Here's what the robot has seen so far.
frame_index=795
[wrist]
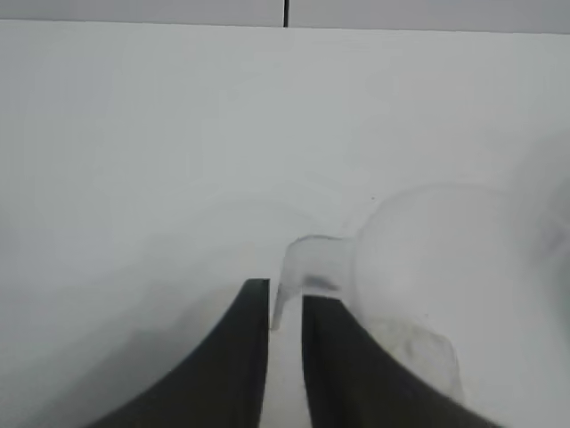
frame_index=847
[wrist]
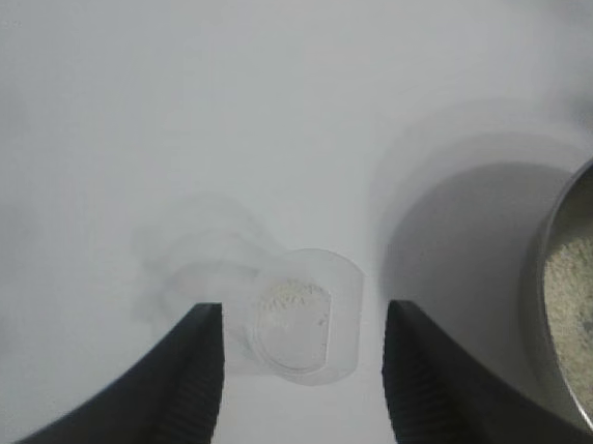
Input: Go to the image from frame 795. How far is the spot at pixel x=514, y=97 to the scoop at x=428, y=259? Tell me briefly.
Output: Best guess: 16.0 centimeters.
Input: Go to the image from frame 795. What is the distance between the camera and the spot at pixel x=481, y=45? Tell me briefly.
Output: I'd say 36.3 centimeters.
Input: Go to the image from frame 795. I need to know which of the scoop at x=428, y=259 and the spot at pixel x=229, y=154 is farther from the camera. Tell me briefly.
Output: The spot at pixel x=229, y=154 is further away.
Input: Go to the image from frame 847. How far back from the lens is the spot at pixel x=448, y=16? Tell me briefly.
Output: The camera is 44.4 centimeters from the spot at pixel x=448, y=16.
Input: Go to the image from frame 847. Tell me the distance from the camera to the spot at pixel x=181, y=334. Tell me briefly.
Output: Its depth is about 10.3 centimeters.
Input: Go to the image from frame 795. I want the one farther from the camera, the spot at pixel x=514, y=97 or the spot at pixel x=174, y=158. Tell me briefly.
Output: I'd go with the spot at pixel x=514, y=97.
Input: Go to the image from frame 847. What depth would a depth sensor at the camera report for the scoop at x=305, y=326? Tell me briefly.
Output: Approximately 36.4 centimeters.
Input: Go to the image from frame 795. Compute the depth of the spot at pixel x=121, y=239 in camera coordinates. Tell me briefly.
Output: Close to 22.5 centimeters.
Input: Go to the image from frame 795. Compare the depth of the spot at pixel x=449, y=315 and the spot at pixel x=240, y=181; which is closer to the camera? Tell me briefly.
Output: The spot at pixel x=449, y=315 is closest.
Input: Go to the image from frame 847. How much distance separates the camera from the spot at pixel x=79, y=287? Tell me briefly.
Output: 35.7 centimeters.
